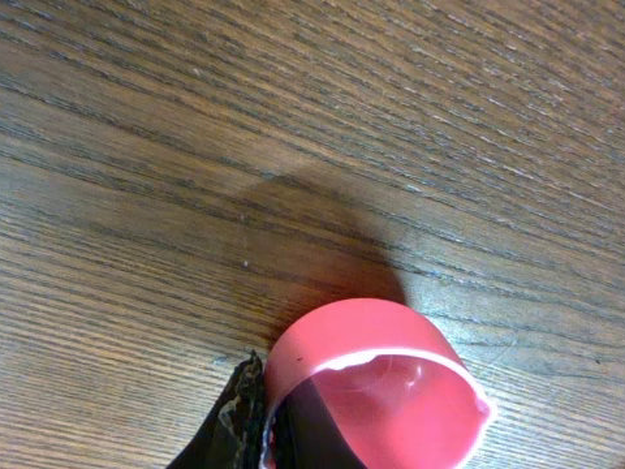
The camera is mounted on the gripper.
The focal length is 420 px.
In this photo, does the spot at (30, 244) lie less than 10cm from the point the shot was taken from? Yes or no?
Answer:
Yes
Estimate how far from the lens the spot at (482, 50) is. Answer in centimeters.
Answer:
About 8.4cm
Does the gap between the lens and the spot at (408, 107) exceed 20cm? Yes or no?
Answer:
No
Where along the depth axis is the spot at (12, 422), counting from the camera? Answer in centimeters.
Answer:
About 9.5cm
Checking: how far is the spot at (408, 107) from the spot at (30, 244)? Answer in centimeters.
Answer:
About 8.0cm
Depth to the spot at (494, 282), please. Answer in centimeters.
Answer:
About 10.8cm
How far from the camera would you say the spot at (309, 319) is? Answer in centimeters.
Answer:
About 9.5cm
